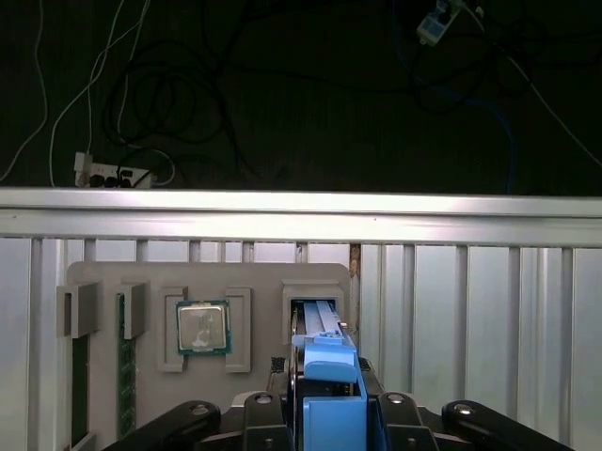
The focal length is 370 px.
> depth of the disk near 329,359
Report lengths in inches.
5.1 in
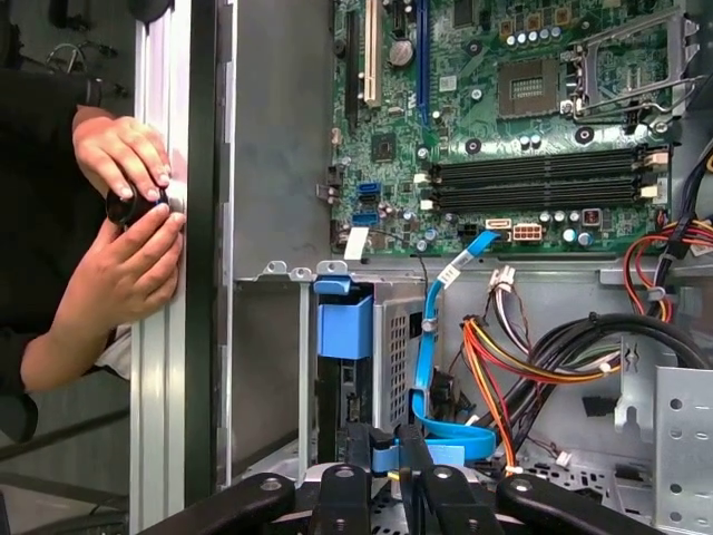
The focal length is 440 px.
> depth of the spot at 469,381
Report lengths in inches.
13.3 in
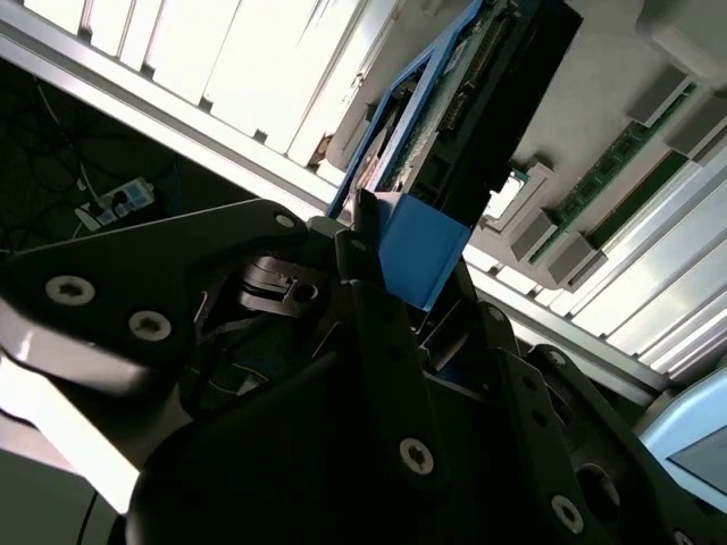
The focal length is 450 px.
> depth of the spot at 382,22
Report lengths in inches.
10.5 in
